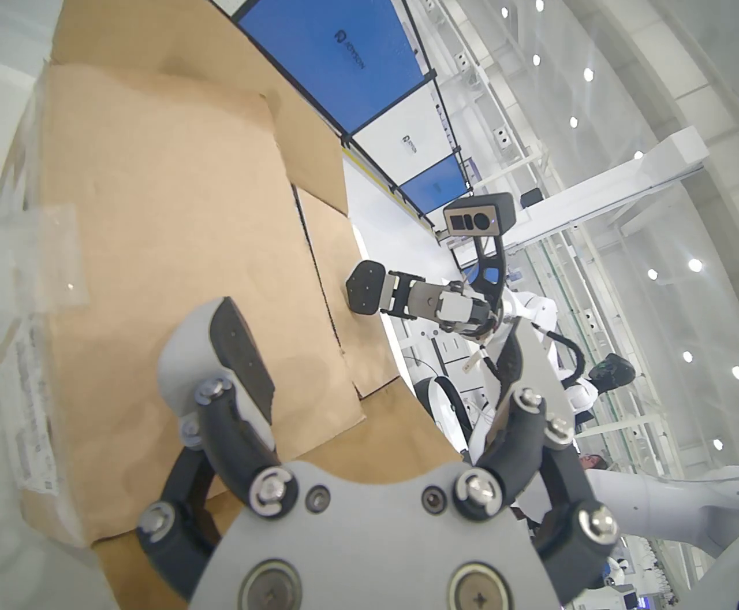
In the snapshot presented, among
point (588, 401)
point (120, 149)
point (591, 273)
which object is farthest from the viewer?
point (591, 273)

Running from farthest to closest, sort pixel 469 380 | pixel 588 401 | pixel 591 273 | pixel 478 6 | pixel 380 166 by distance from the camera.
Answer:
pixel 591 273 → pixel 478 6 → pixel 380 166 → pixel 469 380 → pixel 588 401

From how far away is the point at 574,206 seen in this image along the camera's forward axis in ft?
15.663

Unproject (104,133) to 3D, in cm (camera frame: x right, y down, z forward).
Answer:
(-14.6, -9.2, 13.5)

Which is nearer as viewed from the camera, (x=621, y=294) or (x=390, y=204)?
(x=390, y=204)

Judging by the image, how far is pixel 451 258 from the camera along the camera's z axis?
6.206 metres

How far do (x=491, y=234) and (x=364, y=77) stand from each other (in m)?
2.849

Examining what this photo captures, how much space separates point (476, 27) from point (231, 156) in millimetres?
7077

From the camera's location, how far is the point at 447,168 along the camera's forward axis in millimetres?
3888

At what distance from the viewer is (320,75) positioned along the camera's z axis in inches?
87.05

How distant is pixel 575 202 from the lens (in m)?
4.759

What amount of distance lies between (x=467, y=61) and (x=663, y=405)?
734.4 centimetres

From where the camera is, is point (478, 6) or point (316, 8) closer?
point (316, 8)

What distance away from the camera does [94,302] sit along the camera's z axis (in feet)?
0.369

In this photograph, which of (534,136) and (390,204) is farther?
(534,136)

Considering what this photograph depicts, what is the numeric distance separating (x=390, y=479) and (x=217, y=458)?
0.184 m

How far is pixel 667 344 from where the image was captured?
15.959ft

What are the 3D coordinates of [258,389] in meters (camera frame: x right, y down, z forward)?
(-0.042, 0.029, 0.095)

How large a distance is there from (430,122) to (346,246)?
3.434 meters

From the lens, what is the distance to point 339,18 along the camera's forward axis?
1.838 m

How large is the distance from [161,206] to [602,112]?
6.477m

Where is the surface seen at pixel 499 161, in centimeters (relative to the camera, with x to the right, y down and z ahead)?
(243.2, -286.3, 540.0)

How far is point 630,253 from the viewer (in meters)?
5.326
